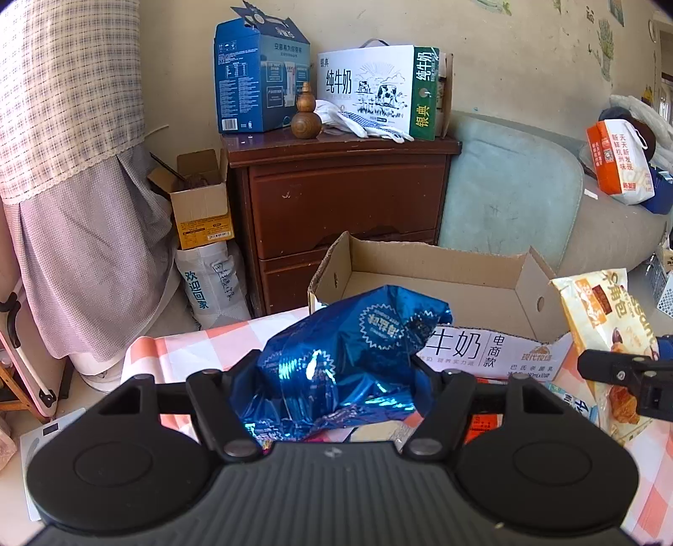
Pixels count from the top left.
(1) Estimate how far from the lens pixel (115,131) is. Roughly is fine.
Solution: 42 cm
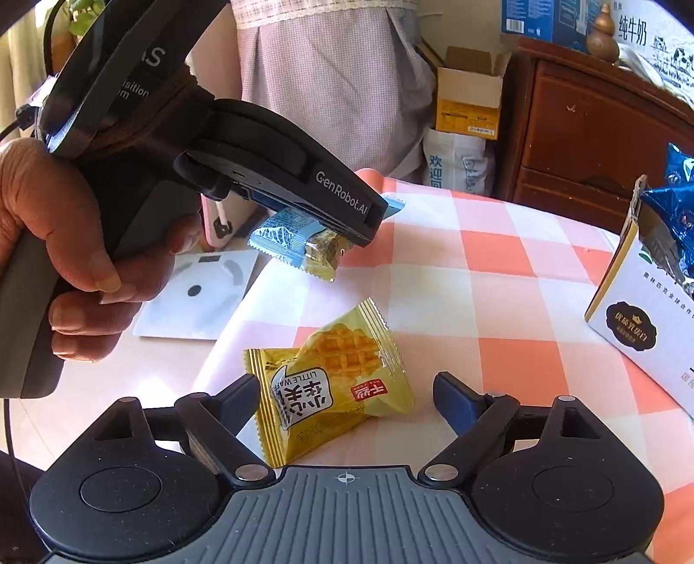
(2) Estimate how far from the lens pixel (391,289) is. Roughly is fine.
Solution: 21 cm
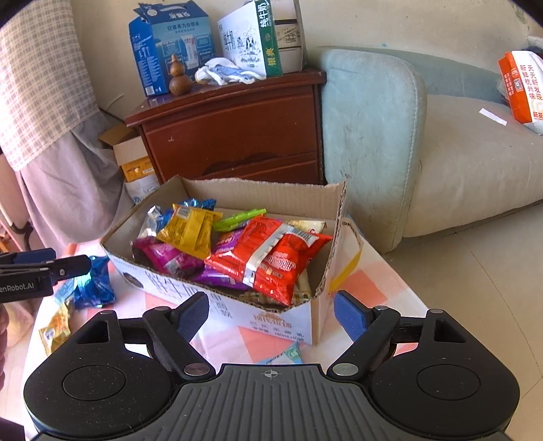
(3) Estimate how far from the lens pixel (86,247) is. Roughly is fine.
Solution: 42 cm
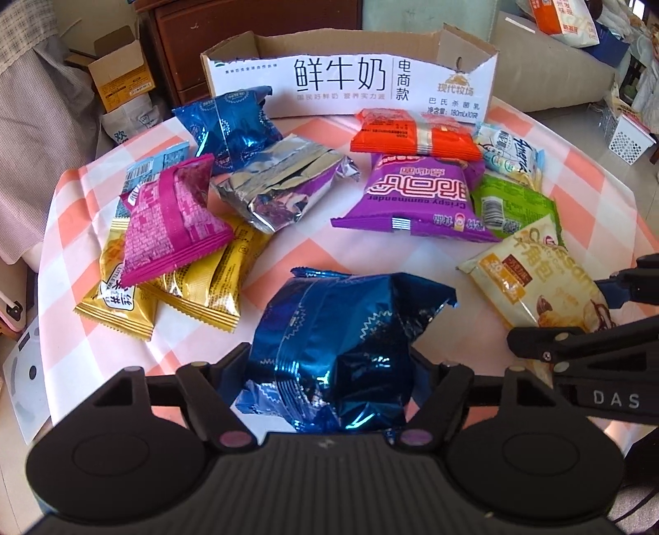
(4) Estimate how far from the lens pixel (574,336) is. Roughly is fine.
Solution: 10 cm
